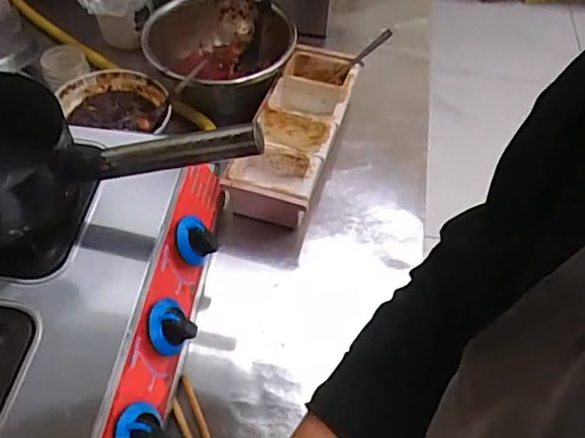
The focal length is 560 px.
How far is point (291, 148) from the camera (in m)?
0.779
